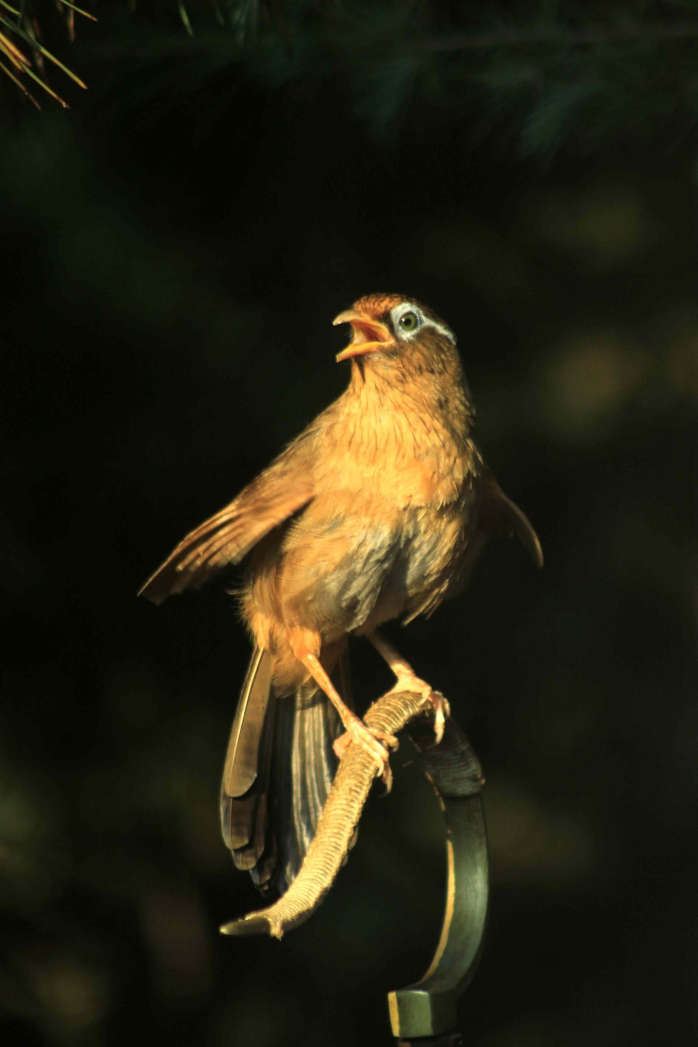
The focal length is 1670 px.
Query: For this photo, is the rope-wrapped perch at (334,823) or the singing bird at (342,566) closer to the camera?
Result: The rope-wrapped perch, by the look of it.
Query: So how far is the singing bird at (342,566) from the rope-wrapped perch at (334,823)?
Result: I'd say 110 millimeters.
